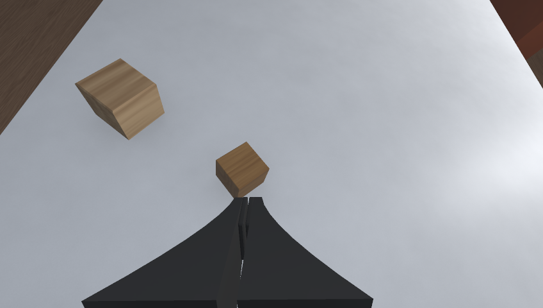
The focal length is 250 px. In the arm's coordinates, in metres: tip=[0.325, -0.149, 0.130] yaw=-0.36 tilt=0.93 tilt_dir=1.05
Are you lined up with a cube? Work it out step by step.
Cube: at (241, 170)
Where the gripper would land if it went straight down: (234, 247)
Error right in the image ≈ 0.000 m
Error up in the image ≈ 0.049 m
Image right, in the arm's axes = (cos(yaw), sin(yaw)) = (cos(-0.36), sin(-0.36)) = (0.936, -0.352)
Image up, in the arm's axes = (-sin(yaw), cos(yaw)) = (0.352, 0.936)
Move = error right × image right + error up × image up = 0.000 × (0.936, -0.352) + 0.049 × (0.352, 0.936) = (0.017, 0.046) m
Target = tip + move = (0.325, -0.149) + (0.017, 0.046) = (0.342, -0.103) m
Distance to move = √(0.017² + 0.046²) = 0.049 m
Lined up (within 0.02 m)? 0.049 ≥ 0.02, so no
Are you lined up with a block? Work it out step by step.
Block: at (122, 97)
Where the gripper would land if it went straight down: (234, 247)
Error right in the image ≈ -0.088 m
Error up in the image ≈ 0.095 m
Image right, in the arm's axes = (cos(yaw), sin(yaw)) = (cos(-0.36), sin(-0.36)) = (0.936, -0.352)
Image up, in the arm's axes = (-sin(yaw), cos(yaw)) = (0.352, 0.936)
Move = error right × image right + error up × image up = -0.088 × (0.936, -0.352) + 0.095 × (0.352, 0.936) = (-0.049, 0.120) m
Target = tip + move = (0.325, -0.149) + (-0.049, 0.120) = (0.276, -0.029) m
Distance to move = √((-0.049)² + 0.120²) = 0.130 m
Lined up (within 0.02 m)? 0.130 ≥ 0.02, so no
